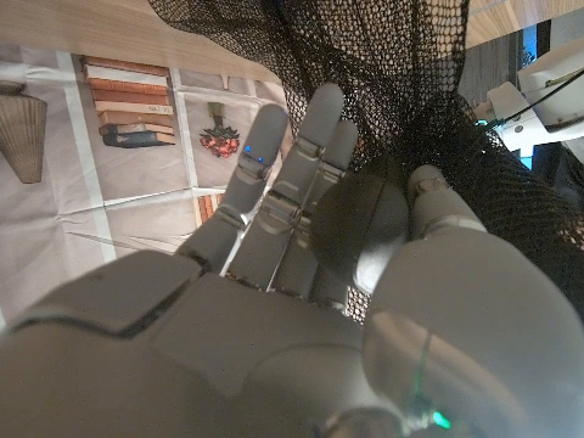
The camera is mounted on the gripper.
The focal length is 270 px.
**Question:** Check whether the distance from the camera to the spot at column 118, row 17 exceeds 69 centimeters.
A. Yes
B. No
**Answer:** B.

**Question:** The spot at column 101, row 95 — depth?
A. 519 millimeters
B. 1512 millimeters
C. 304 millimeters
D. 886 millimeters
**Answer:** A.

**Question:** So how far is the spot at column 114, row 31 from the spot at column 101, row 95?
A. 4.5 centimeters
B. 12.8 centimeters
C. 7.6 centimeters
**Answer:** B.

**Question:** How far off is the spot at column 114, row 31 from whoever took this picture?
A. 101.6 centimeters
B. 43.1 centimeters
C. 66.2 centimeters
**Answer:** B.

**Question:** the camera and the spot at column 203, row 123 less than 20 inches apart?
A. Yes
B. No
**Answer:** B.

